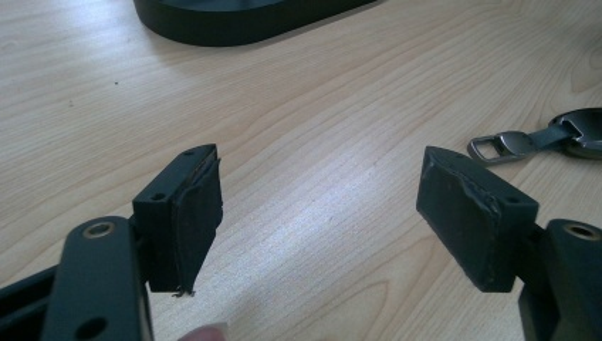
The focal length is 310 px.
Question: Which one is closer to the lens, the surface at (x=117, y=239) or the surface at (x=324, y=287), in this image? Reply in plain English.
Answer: The closer one is the surface at (x=117, y=239).

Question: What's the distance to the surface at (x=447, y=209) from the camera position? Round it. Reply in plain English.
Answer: The depth is 0.09 meters.

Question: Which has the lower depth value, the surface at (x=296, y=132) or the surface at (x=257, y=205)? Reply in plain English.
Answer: The surface at (x=257, y=205) is in front.

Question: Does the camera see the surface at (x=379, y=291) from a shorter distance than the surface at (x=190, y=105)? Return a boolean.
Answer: true

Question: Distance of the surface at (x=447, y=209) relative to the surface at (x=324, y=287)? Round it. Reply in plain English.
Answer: About 0.08 meters apart.

